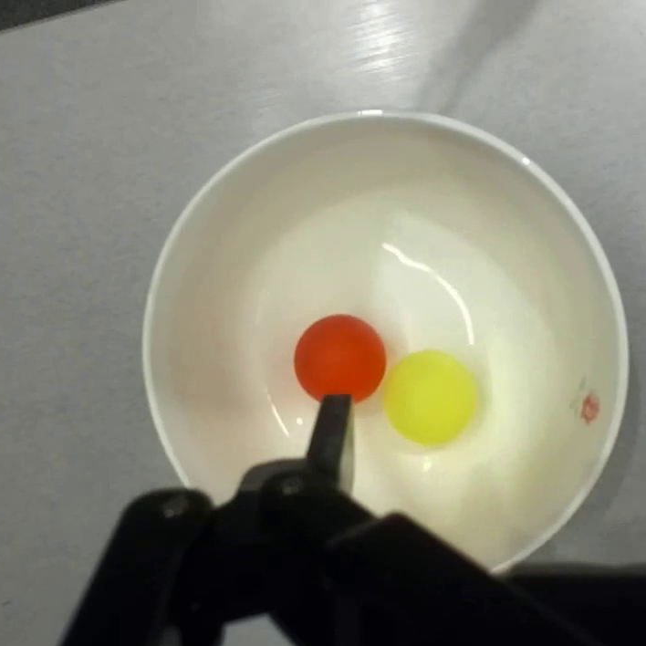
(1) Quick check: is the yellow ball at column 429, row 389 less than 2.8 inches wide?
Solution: yes
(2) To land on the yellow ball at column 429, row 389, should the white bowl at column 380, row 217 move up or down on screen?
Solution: down
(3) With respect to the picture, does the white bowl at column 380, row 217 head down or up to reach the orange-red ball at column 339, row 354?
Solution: down
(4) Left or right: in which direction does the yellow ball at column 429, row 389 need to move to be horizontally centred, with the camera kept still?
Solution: left
